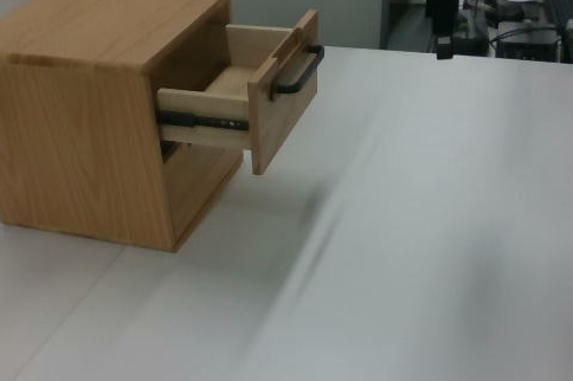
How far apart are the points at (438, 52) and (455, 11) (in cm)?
5.8
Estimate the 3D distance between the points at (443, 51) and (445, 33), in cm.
3.9
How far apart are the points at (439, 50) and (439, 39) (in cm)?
1.5
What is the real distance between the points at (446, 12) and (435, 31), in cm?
2.8
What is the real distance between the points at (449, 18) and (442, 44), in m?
0.046
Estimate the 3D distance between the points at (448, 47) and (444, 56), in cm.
1.3
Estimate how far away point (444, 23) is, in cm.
105.2
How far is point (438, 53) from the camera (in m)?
0.987
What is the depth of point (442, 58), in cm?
99.0
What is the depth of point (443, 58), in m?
0.989
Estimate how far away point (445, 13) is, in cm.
92.8
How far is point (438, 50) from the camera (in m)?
0.984
